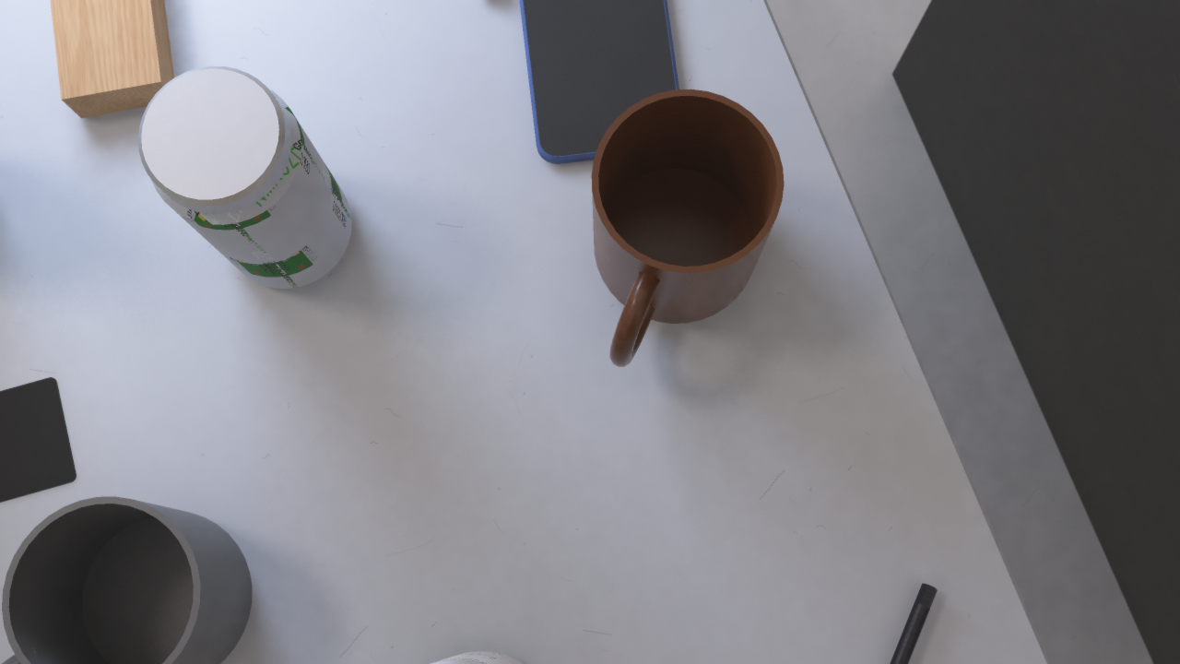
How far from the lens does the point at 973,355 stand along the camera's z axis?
151.9 centimetres

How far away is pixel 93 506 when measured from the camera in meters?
0.574

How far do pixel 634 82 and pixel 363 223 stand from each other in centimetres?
15.5

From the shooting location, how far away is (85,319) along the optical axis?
2.201 ft

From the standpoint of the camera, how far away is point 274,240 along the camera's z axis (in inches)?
23.24

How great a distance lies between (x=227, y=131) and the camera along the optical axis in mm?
542

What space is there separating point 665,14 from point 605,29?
32mm

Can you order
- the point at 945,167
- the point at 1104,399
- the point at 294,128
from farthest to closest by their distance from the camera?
the point at 945,167, the point at 1104,399, the point at 294,128

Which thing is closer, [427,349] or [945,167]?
[427,349]

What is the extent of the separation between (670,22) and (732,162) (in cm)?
10.3

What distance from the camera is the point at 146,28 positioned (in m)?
0.674

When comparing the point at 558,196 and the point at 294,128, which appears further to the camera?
the point at 558,196

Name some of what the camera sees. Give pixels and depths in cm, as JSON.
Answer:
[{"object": "jar", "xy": [245, 176], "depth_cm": 53.8}]

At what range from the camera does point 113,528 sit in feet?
2.082

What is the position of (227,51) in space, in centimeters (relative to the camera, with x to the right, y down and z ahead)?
(-18.9, -14.6, 69.9)

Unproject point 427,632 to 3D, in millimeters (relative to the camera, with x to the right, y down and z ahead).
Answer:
(-77, 143, 638)

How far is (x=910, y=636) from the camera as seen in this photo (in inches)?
24.53

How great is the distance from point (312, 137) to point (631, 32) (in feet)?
0.566
